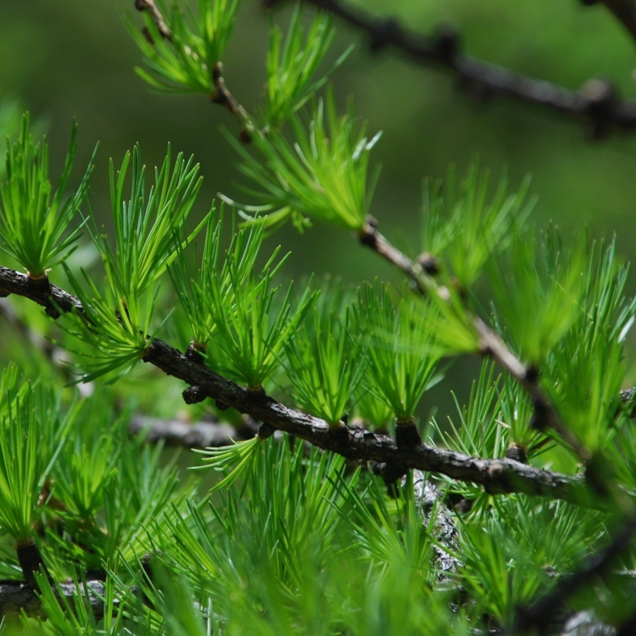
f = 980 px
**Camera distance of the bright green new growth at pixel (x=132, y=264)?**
158 millimetres

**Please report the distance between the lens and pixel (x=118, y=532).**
183 millimetres

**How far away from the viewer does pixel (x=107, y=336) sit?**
158 millimetres

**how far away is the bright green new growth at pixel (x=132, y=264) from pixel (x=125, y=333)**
11 millimetres

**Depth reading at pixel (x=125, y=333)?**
157 millimetres

